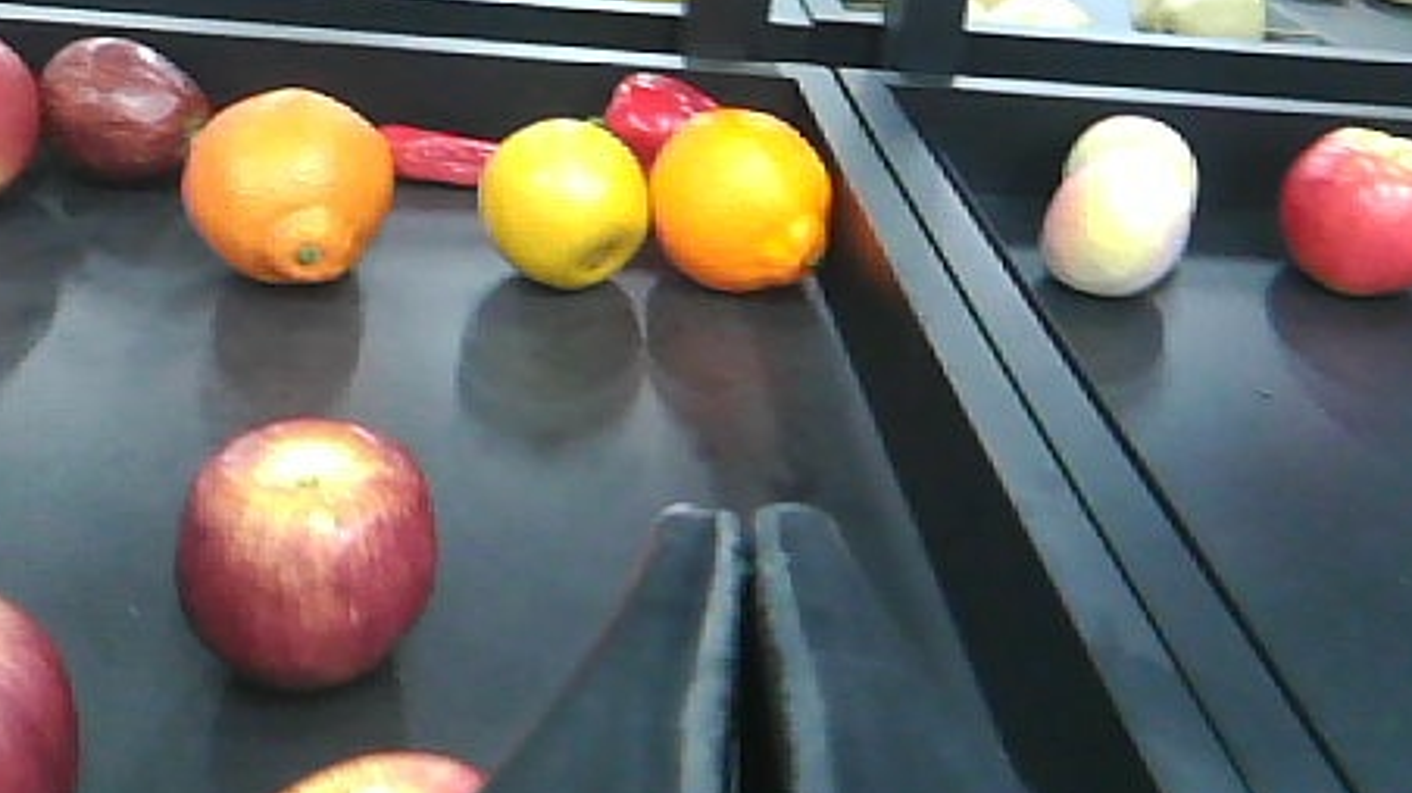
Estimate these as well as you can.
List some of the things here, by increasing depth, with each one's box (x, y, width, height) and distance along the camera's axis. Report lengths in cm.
- red apple: [178, 418, 259, 272], 46.2 cm
- orange fruit: [181, 87, 213, 197], 70.9 cm
- orange fruit: [650, 106, 181, 187], 75.9 cm
- dark red apple: [41, 34, 171, 150], 80.0 cm
- red chili pepper: [603, 72, 115, 93], 86.6 cm
- red chili pepper: [378, 125, 119, 62], 87.2 cm

